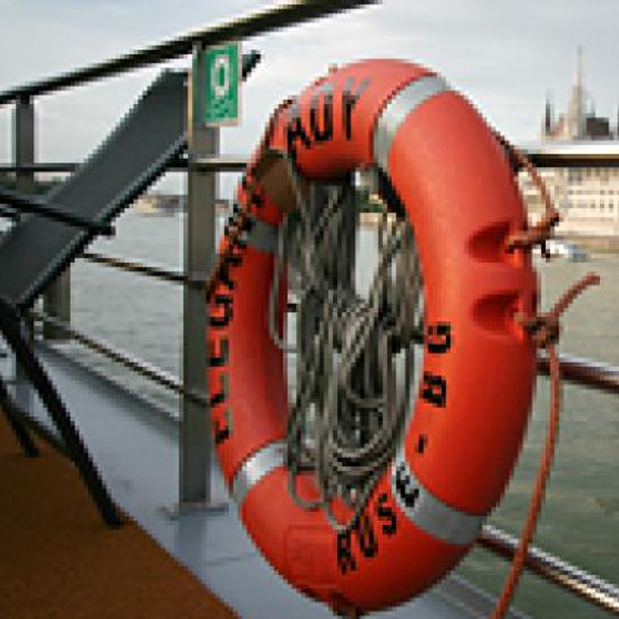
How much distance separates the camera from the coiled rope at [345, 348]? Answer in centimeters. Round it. About 197 cm.
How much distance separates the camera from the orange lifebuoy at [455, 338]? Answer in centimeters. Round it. About 174 cm.
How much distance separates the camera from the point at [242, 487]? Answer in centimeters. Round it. About 214 cm.
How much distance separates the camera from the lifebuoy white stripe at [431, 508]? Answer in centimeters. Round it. About 178 cm.
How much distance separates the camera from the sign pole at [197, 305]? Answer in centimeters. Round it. About 256 cm.
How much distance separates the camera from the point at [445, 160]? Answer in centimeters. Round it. About 178 cm.
